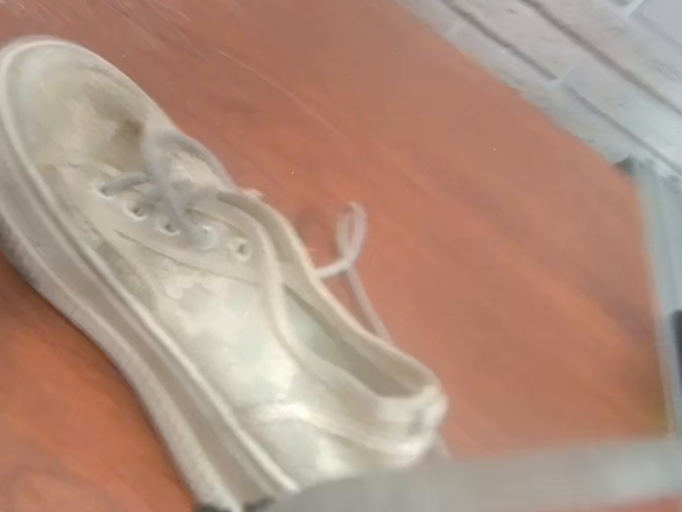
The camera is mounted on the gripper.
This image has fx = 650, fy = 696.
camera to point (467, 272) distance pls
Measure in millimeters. approximately 454 millimeters
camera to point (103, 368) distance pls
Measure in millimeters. approximately 270 millimeters
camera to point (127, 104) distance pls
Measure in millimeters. approximately 285 millimeters
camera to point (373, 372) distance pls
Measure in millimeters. approximately 256 millimeters
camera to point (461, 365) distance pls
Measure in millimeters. approximately 402 millimeters
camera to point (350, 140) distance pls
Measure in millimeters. approximately 457 millimeters
